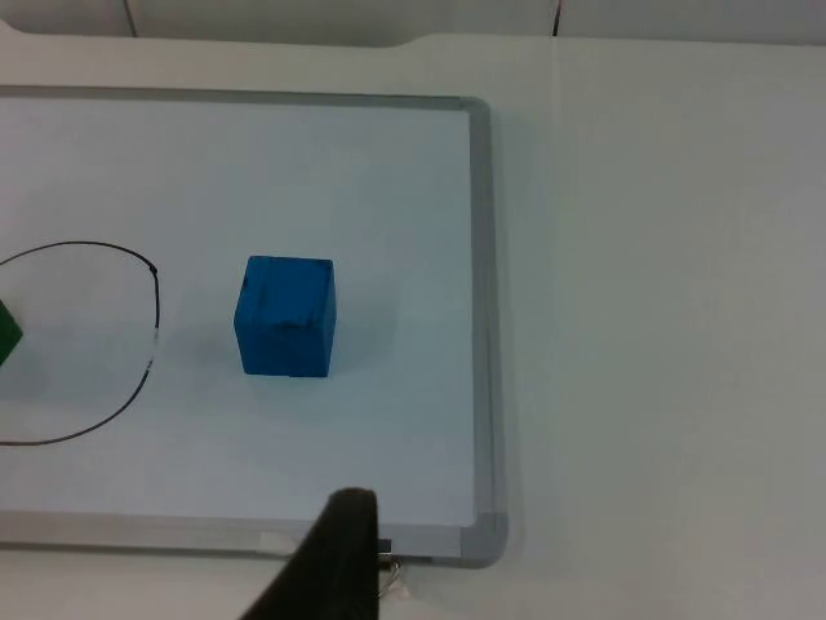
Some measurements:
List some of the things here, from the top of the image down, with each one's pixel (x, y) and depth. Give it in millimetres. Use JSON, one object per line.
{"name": "whiteboard", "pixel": [196, 185], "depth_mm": 572}
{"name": "blue cube", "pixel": [284, 319], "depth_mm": 425}

